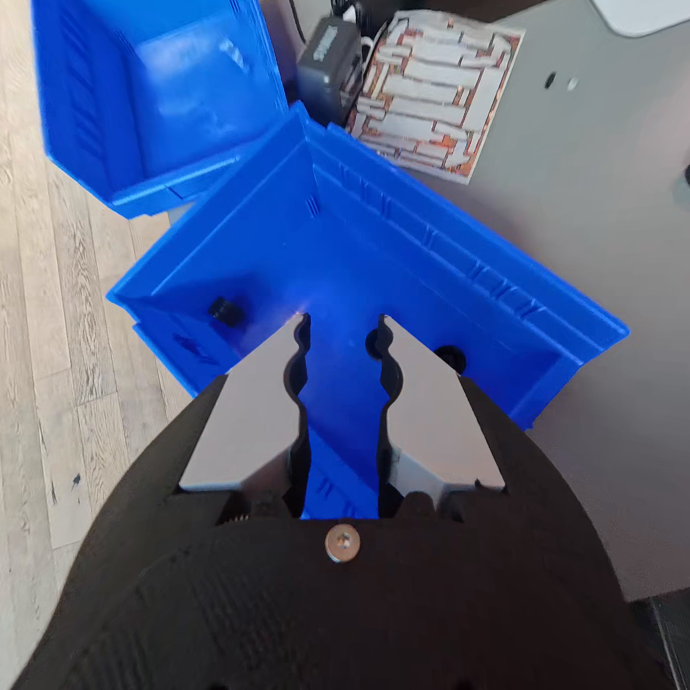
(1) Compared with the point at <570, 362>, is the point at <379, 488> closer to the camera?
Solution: No.
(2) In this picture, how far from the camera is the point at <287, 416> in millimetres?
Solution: Roughly 79 mm.
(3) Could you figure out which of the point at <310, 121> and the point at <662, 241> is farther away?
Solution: The point at <662, 241>.
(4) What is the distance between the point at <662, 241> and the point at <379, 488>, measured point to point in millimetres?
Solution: Roughly 350 mm.
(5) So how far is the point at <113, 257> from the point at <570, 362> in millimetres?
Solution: Roughly 1514 mm.
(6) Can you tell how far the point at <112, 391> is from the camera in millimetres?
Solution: Roughly 1082 mm.
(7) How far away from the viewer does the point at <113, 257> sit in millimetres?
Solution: Roughly 1178 mm.
